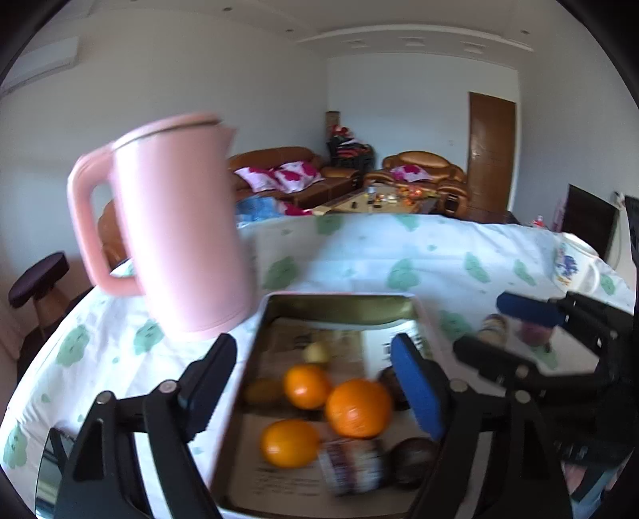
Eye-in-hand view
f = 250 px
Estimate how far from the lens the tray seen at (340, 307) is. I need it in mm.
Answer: About 244 mm from the camera.
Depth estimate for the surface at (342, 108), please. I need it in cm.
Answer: Close to 378.2 cm.
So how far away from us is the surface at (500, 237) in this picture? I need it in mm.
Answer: About 365 mm.
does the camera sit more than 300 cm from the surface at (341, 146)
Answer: yes
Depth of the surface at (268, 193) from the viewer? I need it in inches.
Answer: Roughly 83.1 in from the viewpoint.
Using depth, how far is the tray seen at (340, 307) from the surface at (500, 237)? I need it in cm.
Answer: It comes to 37.0 cm.
